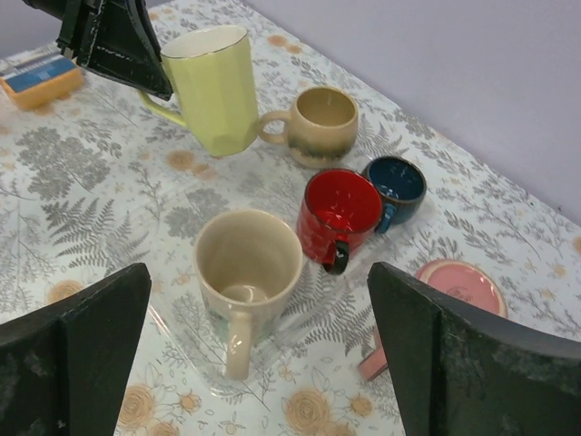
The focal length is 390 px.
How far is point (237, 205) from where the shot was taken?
0.52m

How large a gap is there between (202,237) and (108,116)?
37.1 centimetres

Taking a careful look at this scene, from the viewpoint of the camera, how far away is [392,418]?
40.1 centimetres

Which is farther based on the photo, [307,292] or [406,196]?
[406,196]

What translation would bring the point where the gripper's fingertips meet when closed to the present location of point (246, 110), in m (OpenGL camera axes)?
(-0.031, 0.124, -0.232)

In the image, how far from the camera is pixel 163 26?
74.3cm

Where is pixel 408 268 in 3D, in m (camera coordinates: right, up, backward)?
(0.148, -0.064, -0.507)

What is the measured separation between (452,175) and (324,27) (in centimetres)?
35.8

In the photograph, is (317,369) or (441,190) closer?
(317,369)

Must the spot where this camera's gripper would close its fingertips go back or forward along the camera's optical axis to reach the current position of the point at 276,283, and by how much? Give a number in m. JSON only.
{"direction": "forward", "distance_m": 0.239}

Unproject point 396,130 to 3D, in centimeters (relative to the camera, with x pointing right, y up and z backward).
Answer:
(17.0, 14.2, -65.5)

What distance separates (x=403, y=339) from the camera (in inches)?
4.65

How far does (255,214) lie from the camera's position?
1.156ft

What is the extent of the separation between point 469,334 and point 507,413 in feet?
0.05

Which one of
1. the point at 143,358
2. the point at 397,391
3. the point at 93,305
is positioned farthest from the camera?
the point at 143,358

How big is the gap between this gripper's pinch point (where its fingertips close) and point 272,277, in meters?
0.25

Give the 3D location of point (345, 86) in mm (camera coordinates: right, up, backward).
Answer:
(95, 232, -706)

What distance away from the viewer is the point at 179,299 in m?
0.44

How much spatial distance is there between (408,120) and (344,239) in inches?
13.43

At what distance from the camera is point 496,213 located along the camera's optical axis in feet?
1.91

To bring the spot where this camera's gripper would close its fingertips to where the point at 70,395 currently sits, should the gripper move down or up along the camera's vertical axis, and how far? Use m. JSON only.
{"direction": "down", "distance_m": 0.021}

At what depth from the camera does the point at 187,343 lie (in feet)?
1.35

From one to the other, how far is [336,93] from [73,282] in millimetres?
414

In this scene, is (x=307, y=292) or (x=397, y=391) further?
(x=307, y=292)

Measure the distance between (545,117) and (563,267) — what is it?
7.94 inches

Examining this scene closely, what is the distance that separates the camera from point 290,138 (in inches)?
21.10

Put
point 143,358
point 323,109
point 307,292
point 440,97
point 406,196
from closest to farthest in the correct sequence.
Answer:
point 143,358 → point 307,292 → point 406,196 → point 323,109 → point 440,97
